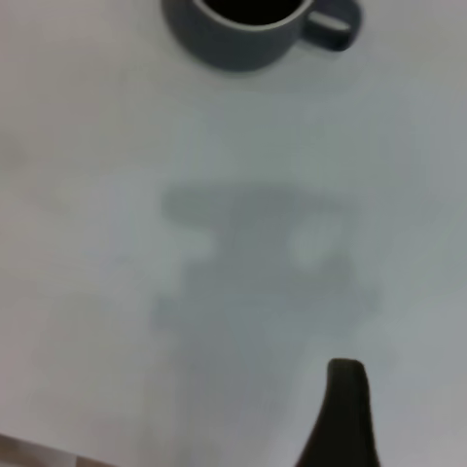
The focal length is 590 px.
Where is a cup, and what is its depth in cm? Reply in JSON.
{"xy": [234, 34], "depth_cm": 33.2}
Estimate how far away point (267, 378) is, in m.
0.423
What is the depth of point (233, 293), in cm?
41.5
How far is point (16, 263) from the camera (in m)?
0.382
